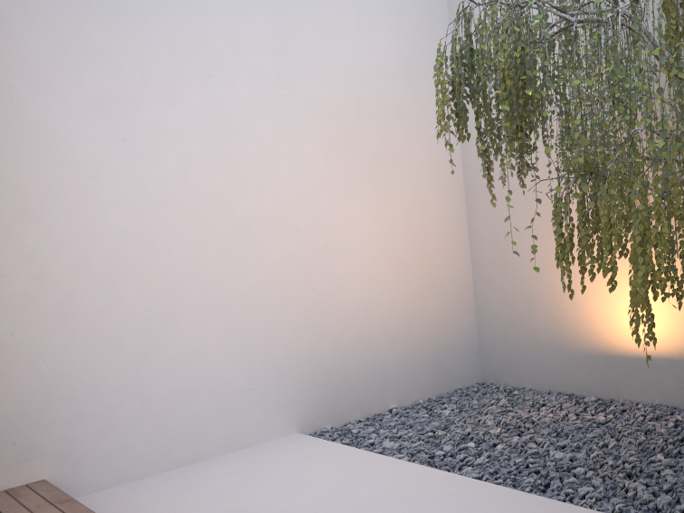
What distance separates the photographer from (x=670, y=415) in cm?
387

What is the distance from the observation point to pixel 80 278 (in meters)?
4.21

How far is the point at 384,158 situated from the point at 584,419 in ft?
7.13

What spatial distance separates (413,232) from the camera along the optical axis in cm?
525

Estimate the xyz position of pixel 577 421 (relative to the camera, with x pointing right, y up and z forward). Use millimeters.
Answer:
(1304, -921, 4056)

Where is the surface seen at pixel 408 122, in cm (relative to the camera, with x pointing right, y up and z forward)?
(43, 90, 525)

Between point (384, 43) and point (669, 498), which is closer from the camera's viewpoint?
point (669, 498)

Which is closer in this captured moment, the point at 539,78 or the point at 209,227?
the point at 539,78

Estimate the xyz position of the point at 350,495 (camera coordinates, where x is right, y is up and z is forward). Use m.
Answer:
(0.05, -1.07, 3.45)

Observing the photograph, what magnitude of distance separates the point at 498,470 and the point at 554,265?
5.57ft

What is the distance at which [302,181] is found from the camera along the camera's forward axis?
484 centimetres

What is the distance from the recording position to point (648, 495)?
112 inches

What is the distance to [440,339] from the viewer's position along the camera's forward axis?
534 cm

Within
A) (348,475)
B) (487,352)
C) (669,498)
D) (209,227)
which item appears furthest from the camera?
(487,352)

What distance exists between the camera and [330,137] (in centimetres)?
495

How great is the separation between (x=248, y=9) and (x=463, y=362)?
266 cm

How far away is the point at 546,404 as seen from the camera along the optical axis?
4.62 meters

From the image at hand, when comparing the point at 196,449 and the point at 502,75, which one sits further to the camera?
the point at 196,449

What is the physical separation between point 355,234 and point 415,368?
3.33 ft

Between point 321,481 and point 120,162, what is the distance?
194 centimetres

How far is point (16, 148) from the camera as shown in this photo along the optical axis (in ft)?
13.5

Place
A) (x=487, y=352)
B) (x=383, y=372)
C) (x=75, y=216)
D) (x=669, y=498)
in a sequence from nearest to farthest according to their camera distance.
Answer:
(x=669, y=498) → (x=75, y=216) → (x=383, y=372) → (x=487, y=352)

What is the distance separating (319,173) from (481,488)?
2.37m
